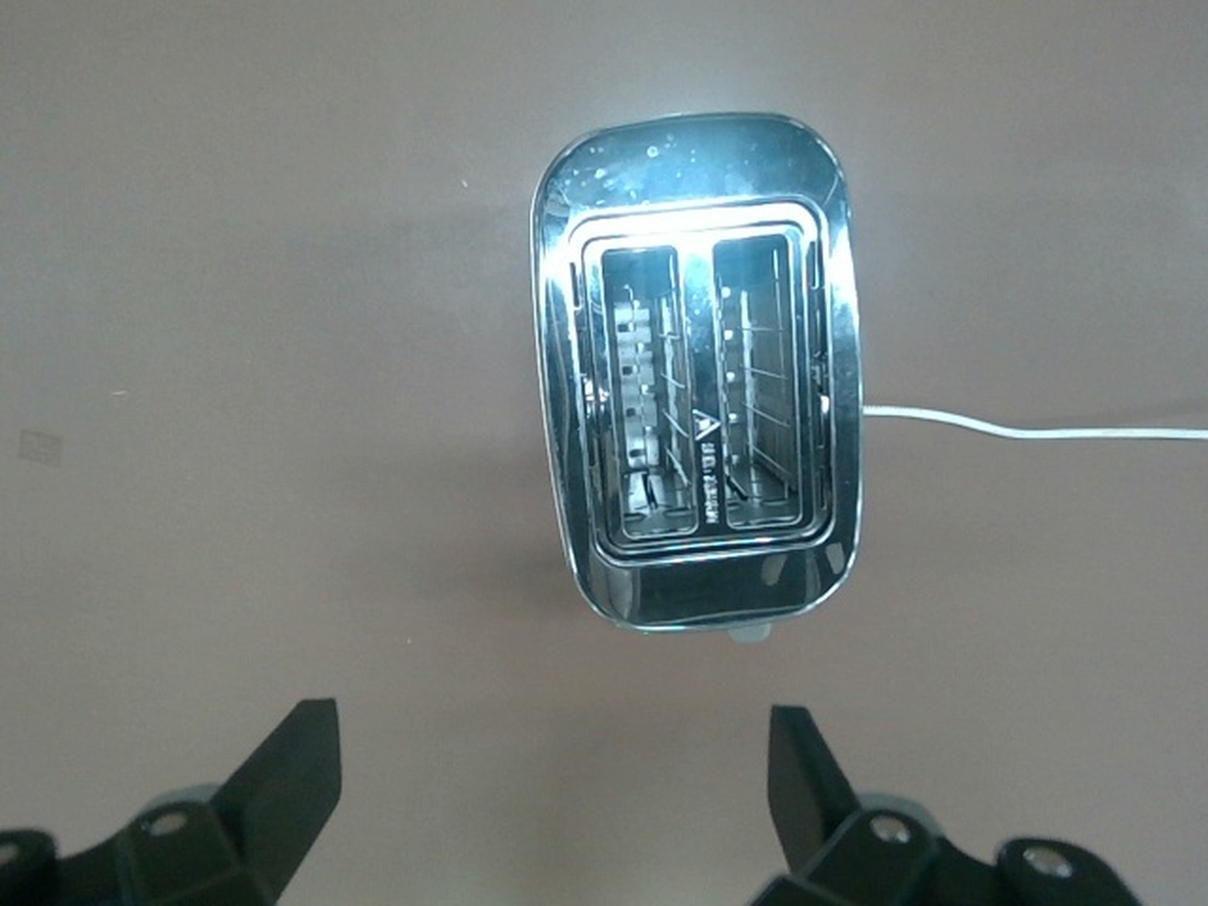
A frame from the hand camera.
Q1. If I'm looking through this camera, how far away is the toaster, in millimeters?
A1. approx. 349 mm

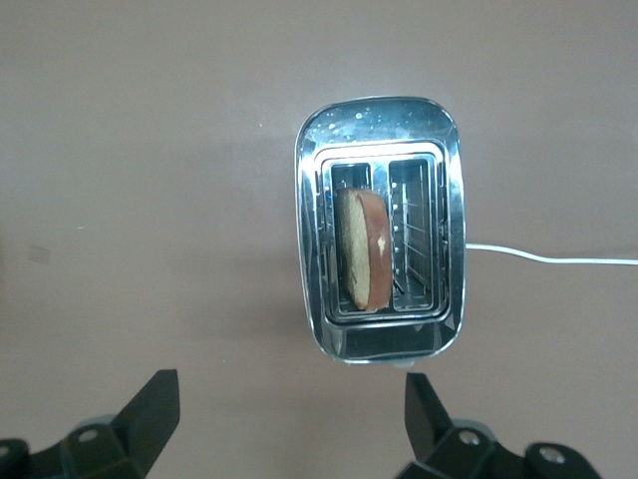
Q2. If I'm looking through this camera, how far away is the bread, in millimeters?
A2. approx. 326 mm

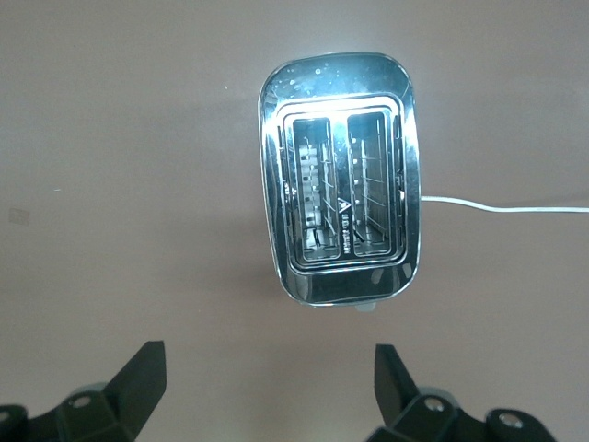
Q3. If I'm looking through this camera, how far away is the chrome-topped toaster, in millimeters?
A3. approx. 348 mm

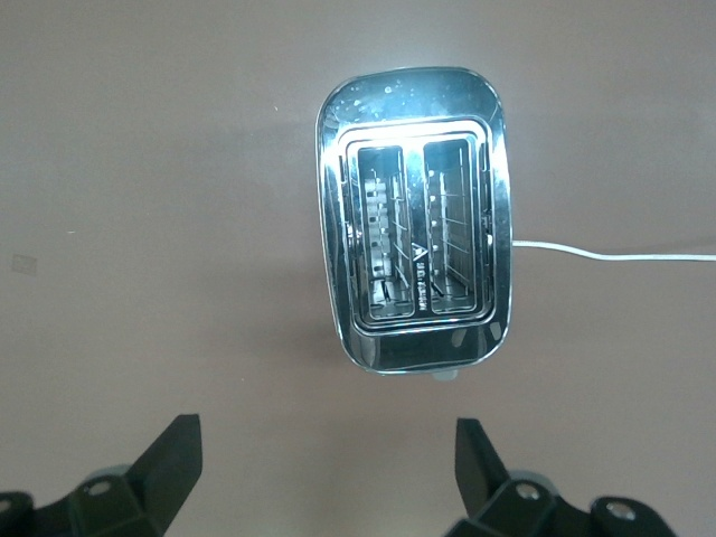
Q4. If I'm looking through this camera, how far away is the toaster, in millimeters?
A4. approx. 355 mm

